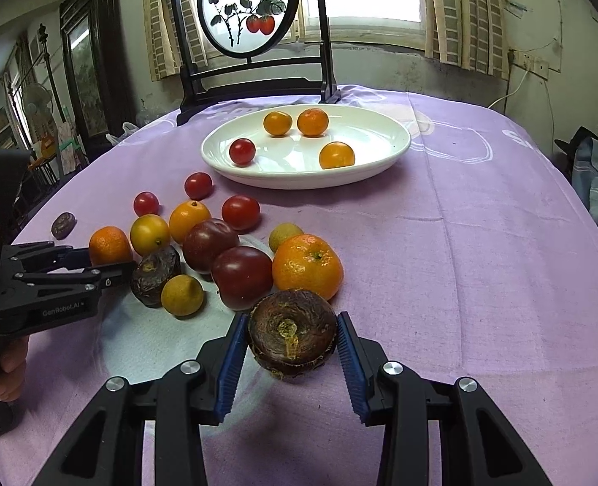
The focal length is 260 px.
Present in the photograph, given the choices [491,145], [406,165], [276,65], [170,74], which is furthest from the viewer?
[170,74]

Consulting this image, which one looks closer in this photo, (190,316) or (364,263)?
(190,316)

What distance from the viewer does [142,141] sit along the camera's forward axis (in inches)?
17.72

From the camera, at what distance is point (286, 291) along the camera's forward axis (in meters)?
0.12

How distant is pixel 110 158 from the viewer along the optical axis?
414 mm

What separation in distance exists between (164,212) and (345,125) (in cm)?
27.6

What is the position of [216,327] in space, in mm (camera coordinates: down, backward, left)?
(54, -153, 52)

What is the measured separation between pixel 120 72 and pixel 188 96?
3.948 ft

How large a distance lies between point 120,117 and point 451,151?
1727mm

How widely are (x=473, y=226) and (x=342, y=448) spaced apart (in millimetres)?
202

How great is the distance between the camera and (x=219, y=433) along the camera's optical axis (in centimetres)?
10.4

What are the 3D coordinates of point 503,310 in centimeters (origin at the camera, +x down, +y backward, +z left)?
(4.4, -13.3, -14.1)

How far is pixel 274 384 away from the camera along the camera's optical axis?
0.408 ft

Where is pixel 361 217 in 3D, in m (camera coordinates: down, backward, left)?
(-0.022, -0.217, -0.053)

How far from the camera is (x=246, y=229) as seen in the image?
0.22 m

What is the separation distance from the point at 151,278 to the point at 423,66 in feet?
3.78

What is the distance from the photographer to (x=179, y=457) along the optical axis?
0.04 meters

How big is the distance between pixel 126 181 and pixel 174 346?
12.11 inches

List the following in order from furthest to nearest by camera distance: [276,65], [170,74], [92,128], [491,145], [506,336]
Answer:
[92,128] → [170,74] → [276,65] → [491,145] → [506,336]

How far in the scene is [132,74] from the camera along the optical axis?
1140mm

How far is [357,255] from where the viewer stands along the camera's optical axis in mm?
187

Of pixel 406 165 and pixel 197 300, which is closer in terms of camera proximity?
pixel 197 300

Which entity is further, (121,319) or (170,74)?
(170,74)
